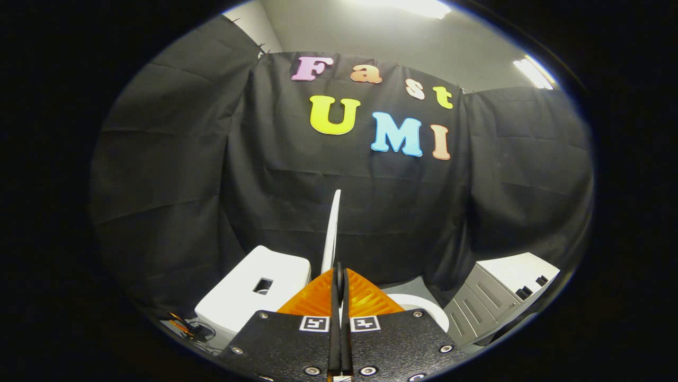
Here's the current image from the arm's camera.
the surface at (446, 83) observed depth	1.11 metres
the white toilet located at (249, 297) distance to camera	0.24 metres
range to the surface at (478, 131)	1.03 metres
